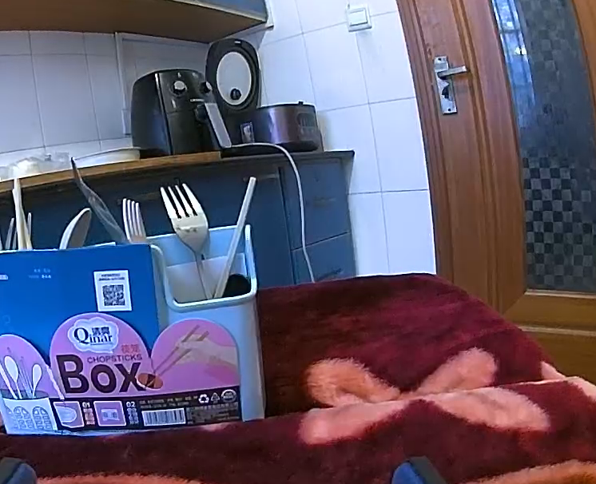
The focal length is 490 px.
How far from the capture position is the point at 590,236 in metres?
1.277

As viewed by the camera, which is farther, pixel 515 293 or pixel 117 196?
pixel 515 293

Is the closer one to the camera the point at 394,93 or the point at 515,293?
the point at 515,293

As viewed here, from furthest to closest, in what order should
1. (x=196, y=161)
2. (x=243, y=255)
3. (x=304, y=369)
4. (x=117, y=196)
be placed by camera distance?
(x=196, y=161) → (x=117, y=196) → (x=304, y=369) → (x=243, y=255)

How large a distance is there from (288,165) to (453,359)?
1.064m

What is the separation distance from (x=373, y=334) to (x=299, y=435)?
0.542 feet

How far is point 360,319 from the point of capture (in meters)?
0.443

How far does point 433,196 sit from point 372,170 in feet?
0.761

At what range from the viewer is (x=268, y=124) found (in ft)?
4.865

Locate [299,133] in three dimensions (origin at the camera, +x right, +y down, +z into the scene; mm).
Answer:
(13, -342, 1526)

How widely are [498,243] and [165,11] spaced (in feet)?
4.044

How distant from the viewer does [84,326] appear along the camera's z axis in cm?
25.7

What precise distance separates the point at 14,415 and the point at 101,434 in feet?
0.224

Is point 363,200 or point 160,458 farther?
point 363,200

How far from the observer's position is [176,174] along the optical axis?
39.77 inches

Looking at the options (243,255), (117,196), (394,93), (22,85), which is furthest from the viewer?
(394,93)

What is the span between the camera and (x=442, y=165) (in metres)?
1.474

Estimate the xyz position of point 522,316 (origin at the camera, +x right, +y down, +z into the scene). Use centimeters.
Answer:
(70.6, 20.2, 140.8)

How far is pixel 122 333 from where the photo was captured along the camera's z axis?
26.0 centimetres

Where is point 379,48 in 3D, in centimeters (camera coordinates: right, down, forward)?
(28.3, -64.2, 152.0)

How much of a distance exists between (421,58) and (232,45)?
0.633 metres

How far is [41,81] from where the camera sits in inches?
49.11

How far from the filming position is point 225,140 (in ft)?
4.238
